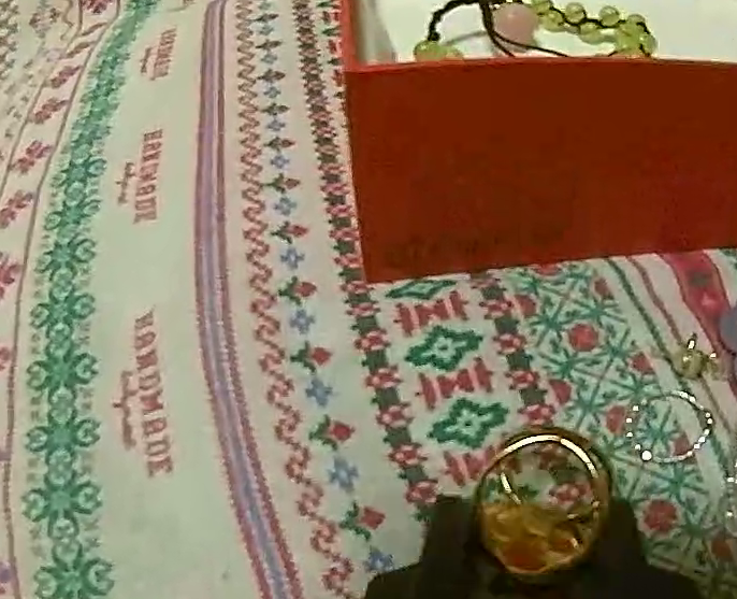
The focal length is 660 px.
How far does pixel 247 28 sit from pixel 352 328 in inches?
5.58

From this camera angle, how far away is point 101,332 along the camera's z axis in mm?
152

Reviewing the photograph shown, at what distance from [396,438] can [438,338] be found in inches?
0.98

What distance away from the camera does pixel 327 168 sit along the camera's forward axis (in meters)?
0.182

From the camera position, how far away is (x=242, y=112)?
7.79 inches

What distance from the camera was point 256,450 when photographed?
0.130 meters

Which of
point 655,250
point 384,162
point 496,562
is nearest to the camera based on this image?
point 496,562

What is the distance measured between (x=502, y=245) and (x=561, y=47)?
0.054m

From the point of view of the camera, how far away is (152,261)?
0.532ft

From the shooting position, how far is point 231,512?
12.4cm

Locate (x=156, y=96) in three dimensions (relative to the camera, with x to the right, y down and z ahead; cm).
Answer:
(-7.4, -6.8, 20.8)

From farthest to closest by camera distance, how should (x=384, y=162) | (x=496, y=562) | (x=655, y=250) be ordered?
(x=655, y=250)
(x=384, y=162)
(x=496, y=562)

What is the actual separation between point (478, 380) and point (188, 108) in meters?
0.131

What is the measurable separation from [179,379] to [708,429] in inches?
4.51

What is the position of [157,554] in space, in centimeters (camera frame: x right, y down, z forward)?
(-4.4, 4.8, 12.0)

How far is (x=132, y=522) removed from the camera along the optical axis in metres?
0.124

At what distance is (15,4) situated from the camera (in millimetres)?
286

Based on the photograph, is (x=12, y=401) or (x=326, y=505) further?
(x=12, y=401)

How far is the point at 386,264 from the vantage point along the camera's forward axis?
151 mm

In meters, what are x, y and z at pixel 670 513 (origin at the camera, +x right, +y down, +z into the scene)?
(0.058, 0.042, 0.114)

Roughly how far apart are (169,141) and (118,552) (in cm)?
12.0

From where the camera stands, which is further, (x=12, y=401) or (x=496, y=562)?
(x=12, y=401)

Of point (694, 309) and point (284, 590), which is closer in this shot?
point (284, 590)
